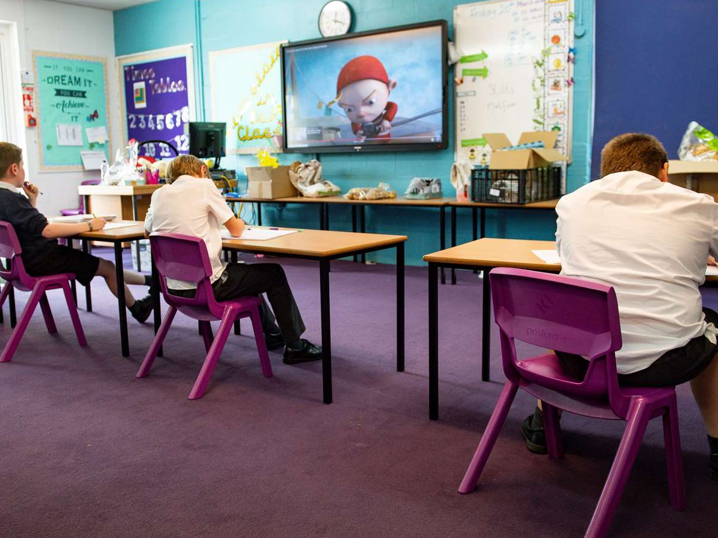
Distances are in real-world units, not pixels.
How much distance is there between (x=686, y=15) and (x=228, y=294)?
3761 millimetres

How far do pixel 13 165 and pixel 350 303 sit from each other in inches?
86.4

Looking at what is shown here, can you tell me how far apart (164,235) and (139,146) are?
559 cm

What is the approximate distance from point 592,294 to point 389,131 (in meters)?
4.49

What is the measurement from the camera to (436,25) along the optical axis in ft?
18.1

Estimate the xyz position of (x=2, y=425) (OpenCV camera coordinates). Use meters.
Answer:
(-1.36, 0.60, 2.55)

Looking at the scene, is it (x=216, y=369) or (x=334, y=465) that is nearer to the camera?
(x=334, y=465)

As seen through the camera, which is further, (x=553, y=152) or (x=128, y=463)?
(x=553, y=152)

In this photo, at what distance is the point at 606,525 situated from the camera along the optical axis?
1.72 meters

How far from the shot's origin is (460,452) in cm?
230

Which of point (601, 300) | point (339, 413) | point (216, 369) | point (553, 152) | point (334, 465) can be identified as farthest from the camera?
point (553, 152)

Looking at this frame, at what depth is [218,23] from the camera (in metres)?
7.02

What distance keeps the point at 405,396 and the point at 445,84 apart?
342 cm

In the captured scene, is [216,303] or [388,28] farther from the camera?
[388,28]

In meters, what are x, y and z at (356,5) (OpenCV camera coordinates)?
(-0.02, -2.35, 6.05)

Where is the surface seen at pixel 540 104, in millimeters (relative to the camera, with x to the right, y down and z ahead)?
(1370, -1248, 5240)

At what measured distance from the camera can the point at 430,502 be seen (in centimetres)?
198

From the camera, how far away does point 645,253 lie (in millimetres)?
1780

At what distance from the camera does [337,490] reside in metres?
2.05

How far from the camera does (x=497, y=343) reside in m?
3.53

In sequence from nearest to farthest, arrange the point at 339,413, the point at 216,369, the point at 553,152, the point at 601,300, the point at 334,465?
the point at 601,300 < the point at 334,465 < the point at 339,413 < the point at 216,369 < the point at 553,152

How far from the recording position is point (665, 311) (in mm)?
1785

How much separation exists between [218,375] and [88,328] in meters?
1.37
